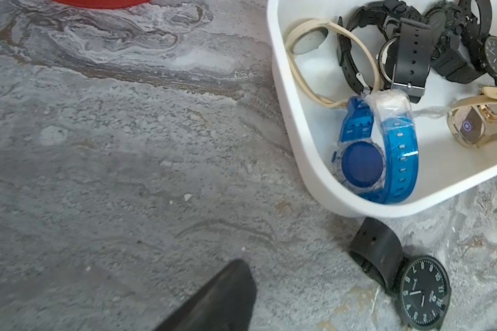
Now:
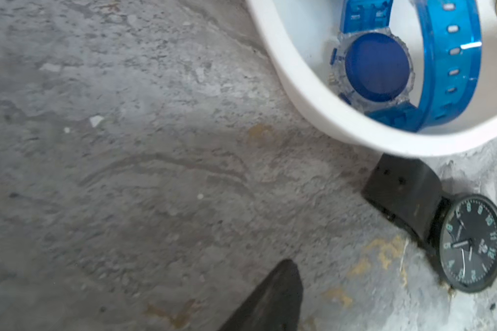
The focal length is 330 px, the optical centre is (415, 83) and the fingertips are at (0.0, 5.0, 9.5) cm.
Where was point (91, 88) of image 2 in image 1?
[187, 176]
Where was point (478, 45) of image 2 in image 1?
[416, 154]
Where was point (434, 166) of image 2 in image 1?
[397, 232]
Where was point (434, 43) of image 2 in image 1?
[391, 154]
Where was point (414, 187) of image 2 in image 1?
[381, 242]
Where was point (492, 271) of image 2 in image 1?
[440, 317]
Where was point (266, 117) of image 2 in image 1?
[287, 196]
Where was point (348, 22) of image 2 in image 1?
[345, 135]
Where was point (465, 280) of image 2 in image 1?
[418, 320]
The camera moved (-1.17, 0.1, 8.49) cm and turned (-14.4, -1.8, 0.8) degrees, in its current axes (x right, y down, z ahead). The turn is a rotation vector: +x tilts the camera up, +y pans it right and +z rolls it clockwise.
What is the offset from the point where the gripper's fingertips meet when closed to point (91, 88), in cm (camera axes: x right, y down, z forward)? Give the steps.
Same point in image 1: (187, 176)
Lens distortion: small
Corrected for the turn = (187, 176) rotated by (14.4, 1.8, -0.8) degrees = (211, 93)
Parallax in x = 211 - 91 = 120 px
Pixels from centre = 211 - 415 = -204 px
Depth = (focal length · move right - pixels from centre · move ahead) / parallax = (330 · (-1.17) - (-204) · 8.49) / 120 = (-386.1 - (-1731.96)) / 120 = 1345.86 / 120 = 11.2 cm
Right of the camera = (x - centre x) · depth / focal length = (91 - 415) · 11.2 / 330 = -11.0 cm
Down from the camera = (y - centre y) · depth / focal length = (88 - 83) · 11.2 / 330 = 0.2 cm
From the fingertips = (right, down, depth) - fingertips = (-11.0, 0.2, 11.2) - (0.0, 5.0, 9.5) = (-11.0, -4.8, 1.7) cm
Between the fingers? no
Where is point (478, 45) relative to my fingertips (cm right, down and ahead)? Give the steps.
Same point in image 1: (416, 154)
Lens distortion: small
Corrected for the turn = (416, 154) rotated by (14.4, 1.8, -0.8) degrees = (427, 70)
Parallax in x = 427 - 478 = -51 px
Pixels from centre = 427 - 415 = 12 px
Depth = (focal length · move right - pixels from centre · move ahead) / parallax = (330 · (-1.17) - 12 · 8.49) / (-51) = (-386.1 - 101.88) / (-51) = -487.98 / (-51) = 9.6 cm
Right of the camera = (x - centre x) · depth / focal length = (478 - 415) · 9.6 / 330 = 1.8 cm
Down from the camera = (y - centre y) · depth / focal length = (45 - 83) · 9.6 / 330 = -1.1 cm
From the fingertips = (right, down, depth) - fingertips = (1.8, -1.1, 9.6) - (0.0, 5.0, 9.5) = (1.8, -6.1, 0.1) cm
Between the fingers? no
